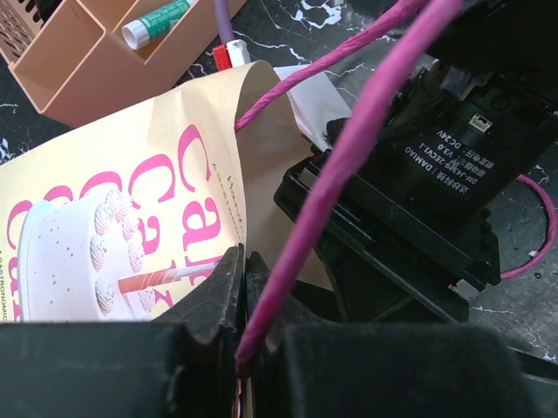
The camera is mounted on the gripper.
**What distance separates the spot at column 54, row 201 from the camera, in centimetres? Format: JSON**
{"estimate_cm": 20.4}

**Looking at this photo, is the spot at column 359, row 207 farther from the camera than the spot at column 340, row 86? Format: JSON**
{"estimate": false}

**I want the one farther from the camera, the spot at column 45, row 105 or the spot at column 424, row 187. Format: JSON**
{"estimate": "spot at column 45, row 105"}

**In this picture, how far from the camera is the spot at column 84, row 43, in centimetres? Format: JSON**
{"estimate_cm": 31.2}

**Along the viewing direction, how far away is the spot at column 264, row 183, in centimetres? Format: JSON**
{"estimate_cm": 17.6}

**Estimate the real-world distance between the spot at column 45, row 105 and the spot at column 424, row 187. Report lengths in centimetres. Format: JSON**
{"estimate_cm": 29.0}

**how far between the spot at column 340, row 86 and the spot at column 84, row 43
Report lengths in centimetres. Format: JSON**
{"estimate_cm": 22.1}

